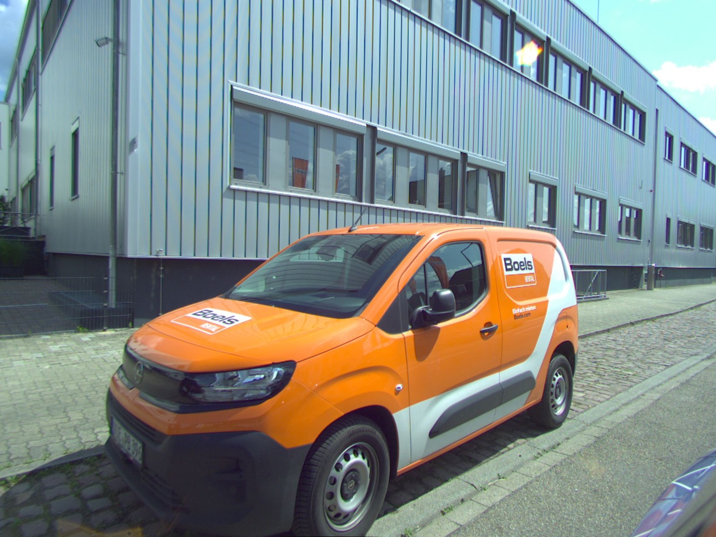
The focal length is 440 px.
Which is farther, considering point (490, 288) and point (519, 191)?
point (519, 191)

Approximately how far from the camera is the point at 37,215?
50.7ft

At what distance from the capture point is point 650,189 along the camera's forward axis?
24.3m

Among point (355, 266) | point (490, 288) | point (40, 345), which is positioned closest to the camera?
point (490, 288)

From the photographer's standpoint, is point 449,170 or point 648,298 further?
point 648,298

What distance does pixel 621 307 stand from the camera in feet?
47.6

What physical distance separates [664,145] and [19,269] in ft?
104

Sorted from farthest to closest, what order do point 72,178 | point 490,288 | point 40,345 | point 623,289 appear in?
point 623,289, point 72,178, point 40,345, point 490,288

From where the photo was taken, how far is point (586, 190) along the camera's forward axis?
740 inches

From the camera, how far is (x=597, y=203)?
65.4 ft

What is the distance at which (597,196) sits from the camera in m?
19.9

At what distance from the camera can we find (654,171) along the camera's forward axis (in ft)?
80.9

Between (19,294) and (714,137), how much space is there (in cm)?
4350

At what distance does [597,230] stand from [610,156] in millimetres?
3329

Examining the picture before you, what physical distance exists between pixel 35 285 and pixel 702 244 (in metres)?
39.5

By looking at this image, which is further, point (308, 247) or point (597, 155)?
point (597, 155)

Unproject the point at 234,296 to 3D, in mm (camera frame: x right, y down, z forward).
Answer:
(-968, 209, 3421)

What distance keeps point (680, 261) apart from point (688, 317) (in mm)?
18756

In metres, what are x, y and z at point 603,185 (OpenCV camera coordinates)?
(10.65, -3.49, 20.02)

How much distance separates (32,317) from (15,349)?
8.88ft

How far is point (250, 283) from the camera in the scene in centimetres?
363

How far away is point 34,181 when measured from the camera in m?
15.2

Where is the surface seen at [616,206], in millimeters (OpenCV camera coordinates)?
(11831, -2713, 21153)
